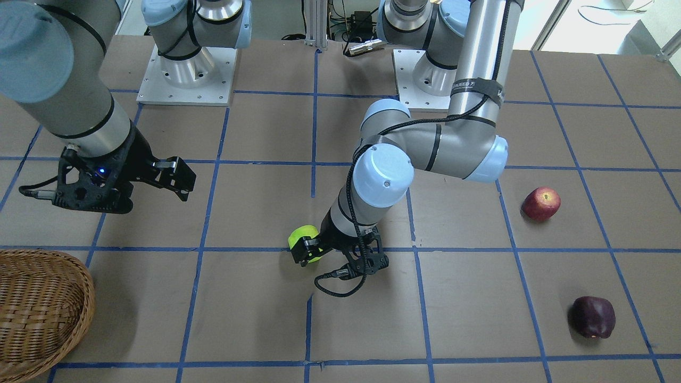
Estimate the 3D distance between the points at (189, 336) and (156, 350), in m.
0.064
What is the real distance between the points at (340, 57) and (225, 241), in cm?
67.8
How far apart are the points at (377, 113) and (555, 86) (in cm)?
87.5
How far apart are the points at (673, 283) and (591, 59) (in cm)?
74.7
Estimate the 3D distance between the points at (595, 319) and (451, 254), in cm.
30.1
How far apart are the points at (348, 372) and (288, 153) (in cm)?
55.0
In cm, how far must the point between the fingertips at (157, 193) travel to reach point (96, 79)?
25.4
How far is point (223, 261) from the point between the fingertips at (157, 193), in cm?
27.4
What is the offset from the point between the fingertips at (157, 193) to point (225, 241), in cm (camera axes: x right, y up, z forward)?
3.3, -11.1, 25.1
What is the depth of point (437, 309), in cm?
79.9
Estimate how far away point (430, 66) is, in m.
1.045
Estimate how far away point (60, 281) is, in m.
0.773
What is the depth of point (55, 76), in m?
0.336
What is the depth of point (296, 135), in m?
1.010
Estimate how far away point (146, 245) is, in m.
0.836
